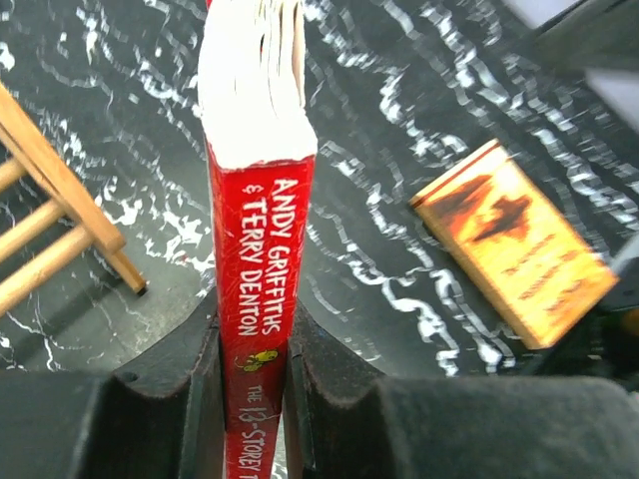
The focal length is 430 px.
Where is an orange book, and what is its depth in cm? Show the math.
Pixel: (543, 278)
Endpoints: (452, 167), (578, 319)
Apparent size = sqrt((578 - 452)^2 + (319 - 167)^2) = 197 px
Actual size ≈ 17.9 cm
Distance = focal length * actual size / apparent size = 430 * 17.9 / 197 = 39.1 cm
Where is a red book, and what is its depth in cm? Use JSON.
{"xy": [258, 129], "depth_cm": 7.1}
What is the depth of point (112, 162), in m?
0.38
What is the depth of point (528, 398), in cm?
3.2
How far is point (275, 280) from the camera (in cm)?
8.6
